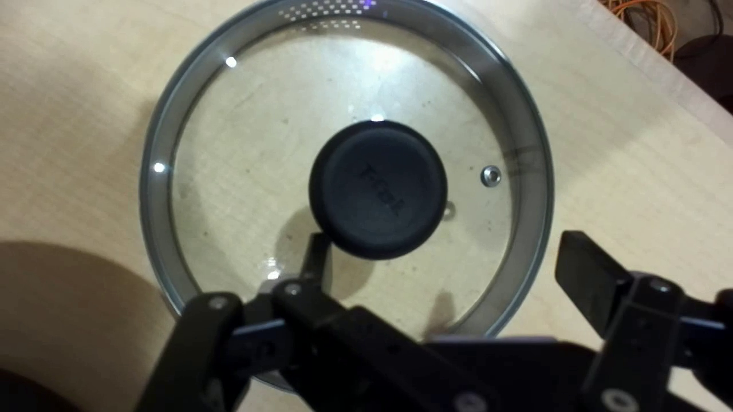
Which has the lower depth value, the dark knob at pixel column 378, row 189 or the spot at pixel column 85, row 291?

the dark knob at pixel column 378, row 189

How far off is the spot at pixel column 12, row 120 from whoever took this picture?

22.0 cm

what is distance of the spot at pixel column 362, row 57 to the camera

24.8 cm

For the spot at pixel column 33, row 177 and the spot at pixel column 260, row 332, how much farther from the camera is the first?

11.1 cm

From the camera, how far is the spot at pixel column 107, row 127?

22.6 cm

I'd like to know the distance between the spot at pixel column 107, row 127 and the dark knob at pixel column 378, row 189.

16.4 cm

